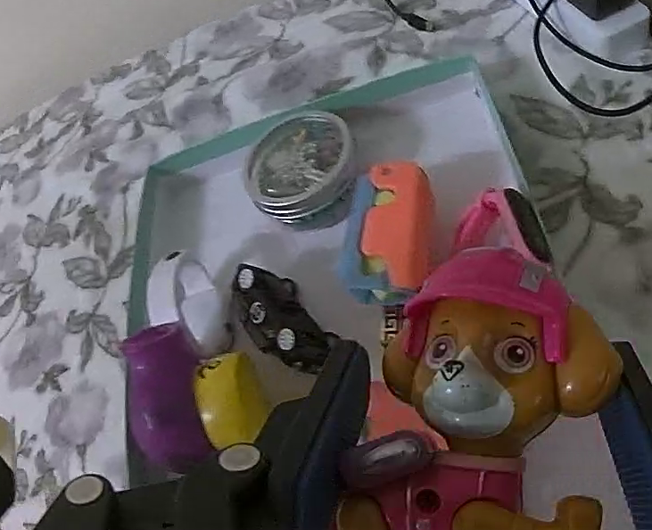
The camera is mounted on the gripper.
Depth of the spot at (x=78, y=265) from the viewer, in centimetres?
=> ~39.7 centimetres
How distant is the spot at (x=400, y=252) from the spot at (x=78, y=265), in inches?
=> ~10.7 inches
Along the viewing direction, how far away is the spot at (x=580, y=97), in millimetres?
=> ~299 millimetres
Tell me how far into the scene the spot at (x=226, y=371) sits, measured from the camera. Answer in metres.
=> ~0.247 metres
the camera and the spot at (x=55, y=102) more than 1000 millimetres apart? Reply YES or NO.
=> NO
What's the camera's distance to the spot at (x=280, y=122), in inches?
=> ~13.0 inches
